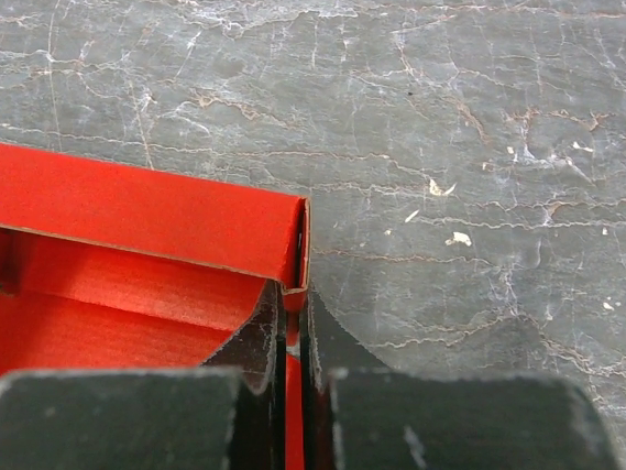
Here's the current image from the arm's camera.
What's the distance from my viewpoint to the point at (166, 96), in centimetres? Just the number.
20.7
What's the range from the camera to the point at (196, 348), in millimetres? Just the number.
164
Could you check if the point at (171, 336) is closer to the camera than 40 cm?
Yes
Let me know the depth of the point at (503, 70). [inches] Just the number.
8.5
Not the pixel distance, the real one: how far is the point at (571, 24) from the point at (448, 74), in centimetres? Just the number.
7.5
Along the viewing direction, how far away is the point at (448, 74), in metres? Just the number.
0.214
